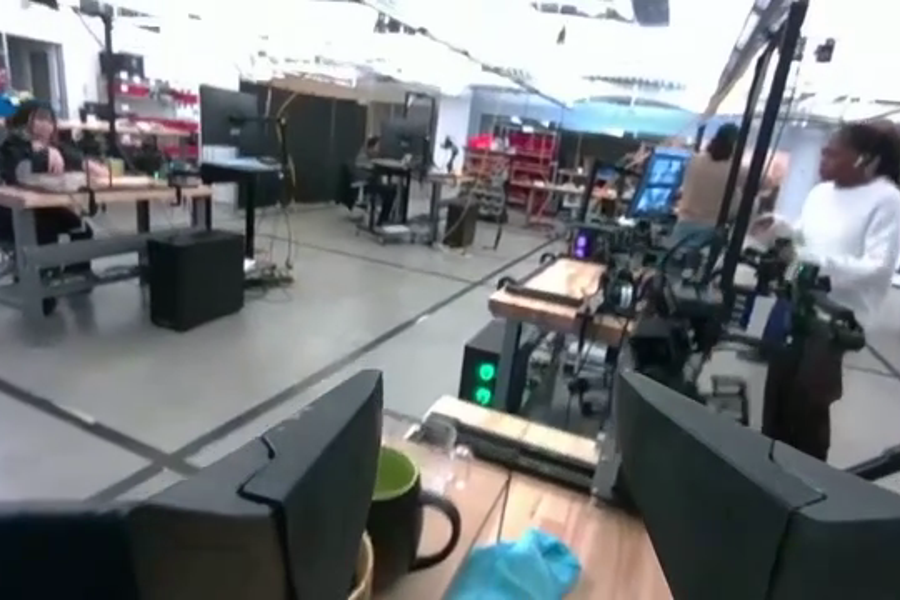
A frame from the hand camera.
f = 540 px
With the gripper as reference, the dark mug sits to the left.
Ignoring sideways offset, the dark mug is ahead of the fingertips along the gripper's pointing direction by 10.2 in.
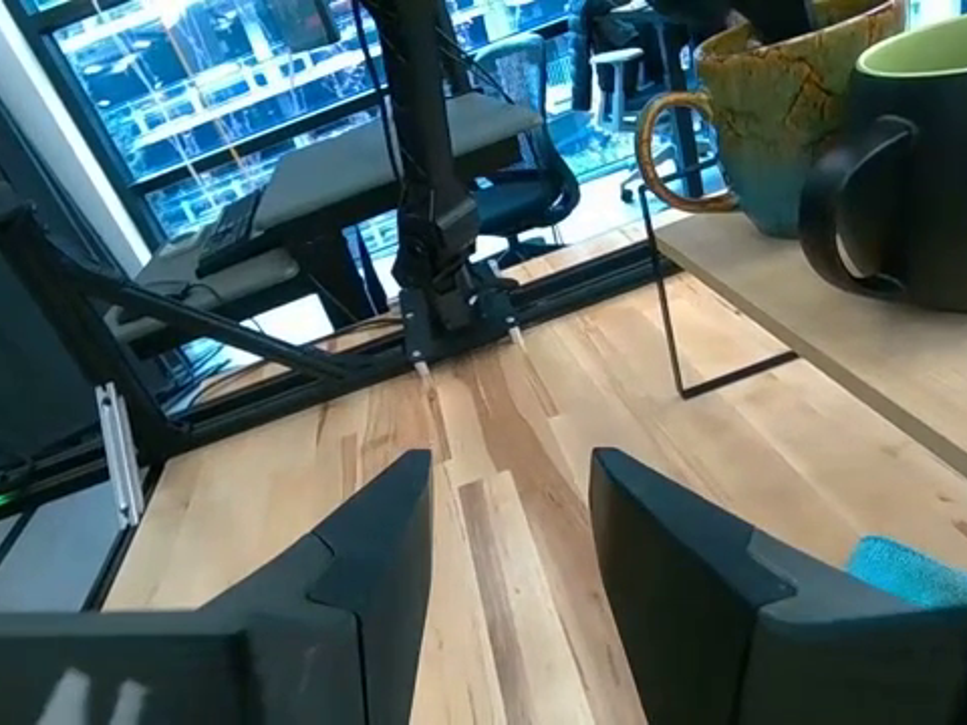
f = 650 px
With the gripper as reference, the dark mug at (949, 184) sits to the right.
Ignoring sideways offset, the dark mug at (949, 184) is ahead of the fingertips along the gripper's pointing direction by 6.2 in.
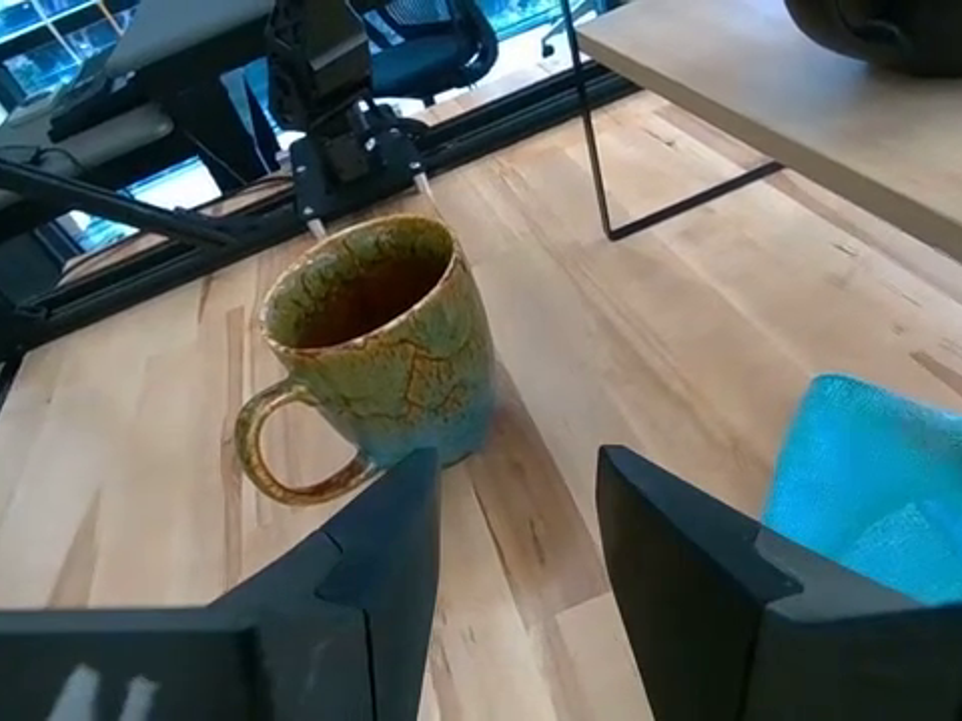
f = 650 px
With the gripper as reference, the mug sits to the left.
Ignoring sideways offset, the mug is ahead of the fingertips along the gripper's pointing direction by 6.9 in.
